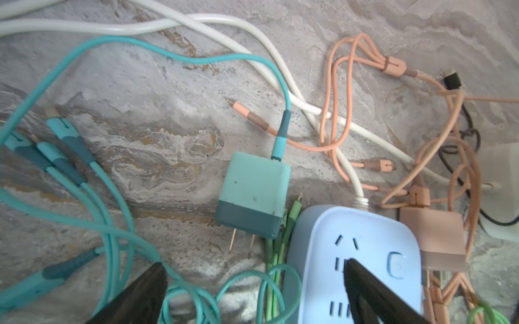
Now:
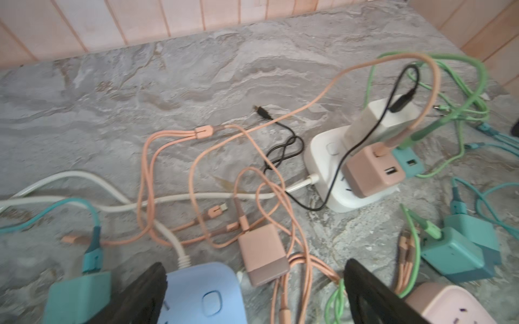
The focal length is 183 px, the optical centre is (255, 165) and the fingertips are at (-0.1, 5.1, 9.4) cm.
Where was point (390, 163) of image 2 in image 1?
out of view
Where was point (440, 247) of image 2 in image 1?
out of view
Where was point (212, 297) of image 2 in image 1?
[398, 260]
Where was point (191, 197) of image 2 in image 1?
[369, 137]
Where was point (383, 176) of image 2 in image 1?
out of view
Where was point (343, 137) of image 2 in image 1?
out of view
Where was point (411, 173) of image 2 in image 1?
out of view
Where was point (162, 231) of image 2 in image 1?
[343, 160]
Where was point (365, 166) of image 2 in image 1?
out of view
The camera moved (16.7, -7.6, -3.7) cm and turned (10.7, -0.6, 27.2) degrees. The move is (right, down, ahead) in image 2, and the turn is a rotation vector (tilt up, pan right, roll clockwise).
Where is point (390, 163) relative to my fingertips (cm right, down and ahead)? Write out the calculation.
Match in image 1: out of view, so can't triangulate
Depth by eye ≈ 17.4 cm
Right of the camera ≈ 13.0 cm
Down from the camera ≈ -0.2 cm
Offset = (right, down, depth) − fingertips = (13.0, -0.2, 17.4) − (-0.1, 5.1, 9.4) = (13.1, -5.3, 8.0) cm
Between the fingers? no
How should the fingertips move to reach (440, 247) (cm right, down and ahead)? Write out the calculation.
Match in image 1: out of view, so can't triangulate
Depth by eye ≈ 19.8 cm
Right of the camera ≈ 20.3 cm
Down from the camera ≈ 8.4 cm
Offset = (right, down, depth) − fingertips = (20.3, 8.4, 19.8) − (-0.1, 5.1, 9.4) = (20.4, 3.3, 10.4) cm
Between the fingers? no
